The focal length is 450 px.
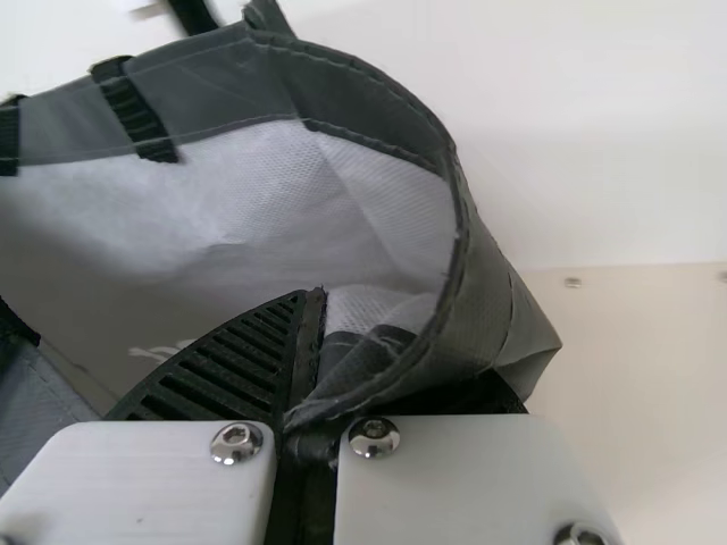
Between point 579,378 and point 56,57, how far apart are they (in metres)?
0.556

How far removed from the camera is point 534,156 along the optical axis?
383mm

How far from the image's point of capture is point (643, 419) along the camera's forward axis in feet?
1.250

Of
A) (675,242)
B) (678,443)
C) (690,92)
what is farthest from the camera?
(675,242)

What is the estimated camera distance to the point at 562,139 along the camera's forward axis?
0.365 metres

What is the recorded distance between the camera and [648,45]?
0.297 meters

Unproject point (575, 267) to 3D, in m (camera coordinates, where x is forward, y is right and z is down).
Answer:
(0.486, 0.231, -0.005)

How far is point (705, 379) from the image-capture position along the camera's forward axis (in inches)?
15.14

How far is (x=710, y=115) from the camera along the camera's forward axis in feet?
1.068

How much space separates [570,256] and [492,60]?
238 millimetres

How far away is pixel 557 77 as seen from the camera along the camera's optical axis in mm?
325

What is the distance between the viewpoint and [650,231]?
42.4cm

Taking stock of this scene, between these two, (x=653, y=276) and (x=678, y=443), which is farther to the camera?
(x=653, y=276)

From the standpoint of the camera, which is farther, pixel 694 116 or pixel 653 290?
pixel 653 290

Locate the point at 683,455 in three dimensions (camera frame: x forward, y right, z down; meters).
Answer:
(0.357, 0.258, 0.149)

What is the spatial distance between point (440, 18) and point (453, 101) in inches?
2.57

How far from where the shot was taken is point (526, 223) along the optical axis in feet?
1.465

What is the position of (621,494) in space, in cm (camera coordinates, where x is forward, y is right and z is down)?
(35.4, 20.6, 17.8)

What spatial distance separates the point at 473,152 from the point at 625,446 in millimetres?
283

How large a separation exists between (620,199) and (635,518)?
26.5 cm

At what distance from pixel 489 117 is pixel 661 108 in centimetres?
12.5

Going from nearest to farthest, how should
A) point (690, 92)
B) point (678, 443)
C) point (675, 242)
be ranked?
point (690, 92)
point (678, 443)
point (675, 242)
